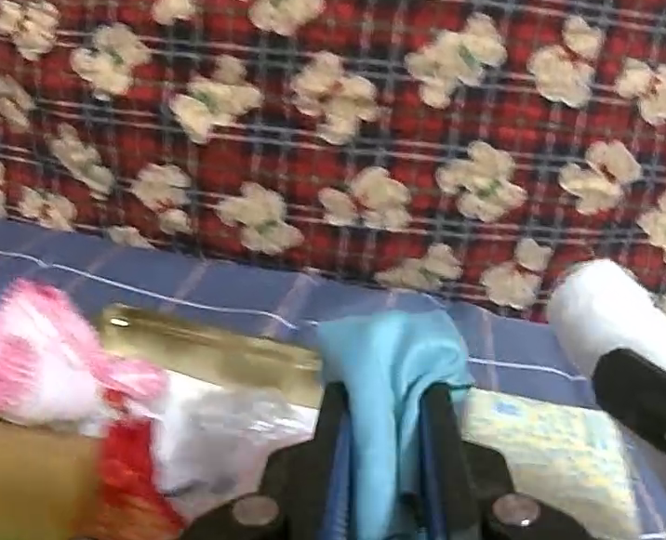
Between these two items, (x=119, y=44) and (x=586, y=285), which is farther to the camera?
(x=119, y=44)

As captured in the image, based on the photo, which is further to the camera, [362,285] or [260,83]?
[362,285]

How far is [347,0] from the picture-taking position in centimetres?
41.5

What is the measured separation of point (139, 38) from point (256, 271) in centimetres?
23.8

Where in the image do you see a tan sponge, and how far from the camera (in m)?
(17, 473), 0.184 m

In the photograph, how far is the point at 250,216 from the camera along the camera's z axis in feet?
1.67

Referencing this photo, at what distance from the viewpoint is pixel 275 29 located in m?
0.43

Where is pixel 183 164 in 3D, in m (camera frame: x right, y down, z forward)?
(-0.135, -0.093, 0.493)

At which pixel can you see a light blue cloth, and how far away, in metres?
(393,413), 0.112 metres

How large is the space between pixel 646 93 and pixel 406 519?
46.2 cm

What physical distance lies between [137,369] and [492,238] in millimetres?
343

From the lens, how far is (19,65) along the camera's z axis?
0.47m

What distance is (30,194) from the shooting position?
55.5cm

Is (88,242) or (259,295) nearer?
(259,295)

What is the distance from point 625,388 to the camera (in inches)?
5.34

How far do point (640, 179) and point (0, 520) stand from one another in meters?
0.53

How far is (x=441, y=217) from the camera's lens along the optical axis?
492 mm

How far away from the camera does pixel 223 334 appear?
335mm

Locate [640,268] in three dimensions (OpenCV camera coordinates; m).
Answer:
(0.301, -0.001, 0.501)
